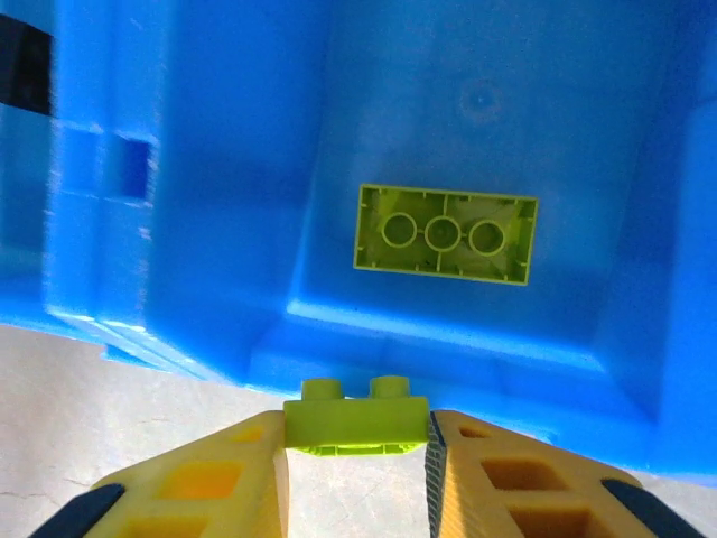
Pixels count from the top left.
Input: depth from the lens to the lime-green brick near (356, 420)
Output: 9.1 cm
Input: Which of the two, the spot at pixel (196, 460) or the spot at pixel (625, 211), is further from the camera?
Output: the spot at pixel (625, 211)
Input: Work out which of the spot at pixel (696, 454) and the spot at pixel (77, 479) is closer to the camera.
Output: the spot at pixel (696, 454)
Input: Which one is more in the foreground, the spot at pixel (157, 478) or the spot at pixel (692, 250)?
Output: the spot at pixel (157, 478)
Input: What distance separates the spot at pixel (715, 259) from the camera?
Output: 12.1 cm
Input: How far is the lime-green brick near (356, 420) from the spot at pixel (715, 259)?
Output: 11.0 cm
